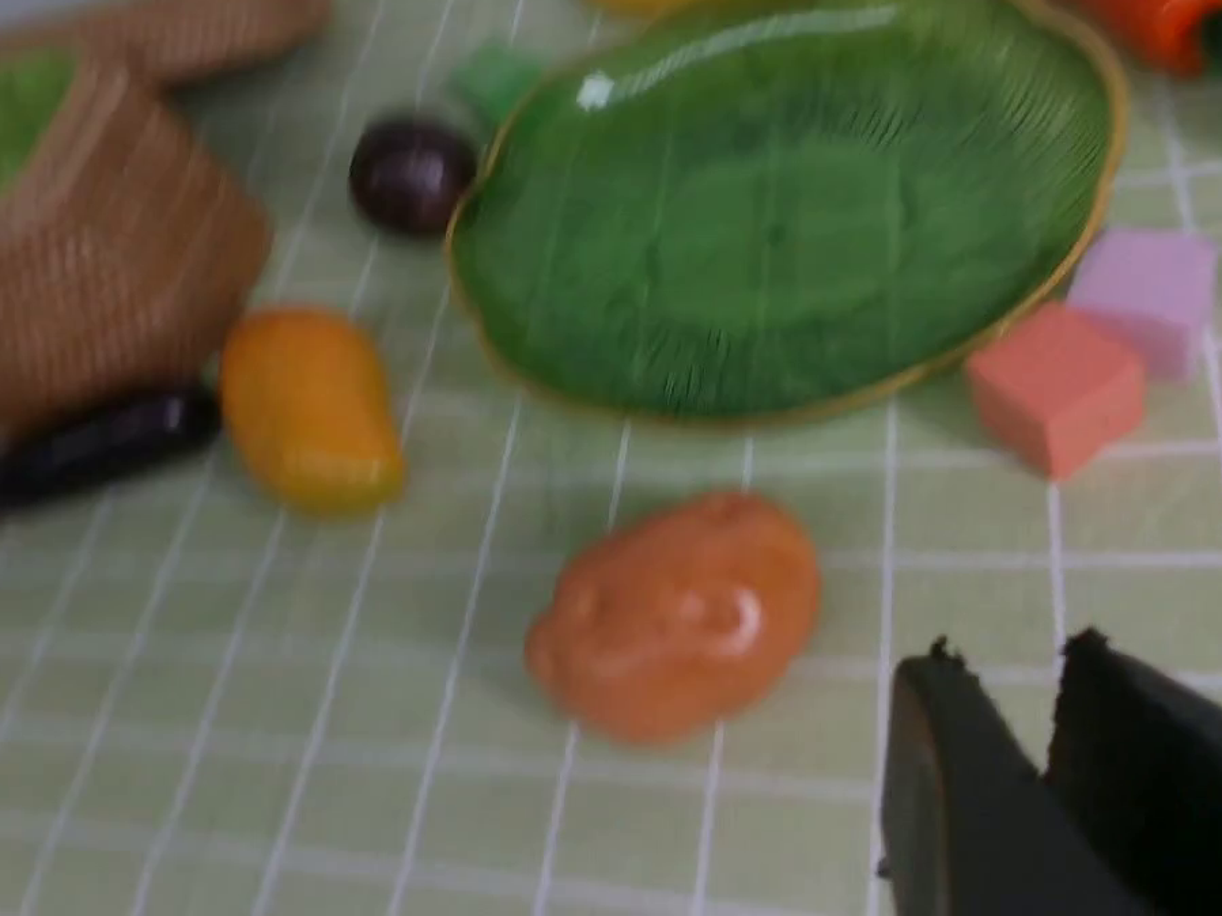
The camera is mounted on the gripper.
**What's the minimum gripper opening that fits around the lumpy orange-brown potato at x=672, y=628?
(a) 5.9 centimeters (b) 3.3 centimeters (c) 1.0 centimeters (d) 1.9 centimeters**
a

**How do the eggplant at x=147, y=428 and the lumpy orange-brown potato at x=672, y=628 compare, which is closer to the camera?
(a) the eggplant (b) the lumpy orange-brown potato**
b

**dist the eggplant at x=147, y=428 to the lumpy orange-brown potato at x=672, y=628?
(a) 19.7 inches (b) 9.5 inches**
b

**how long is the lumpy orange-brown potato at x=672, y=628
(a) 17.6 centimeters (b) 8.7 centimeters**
b

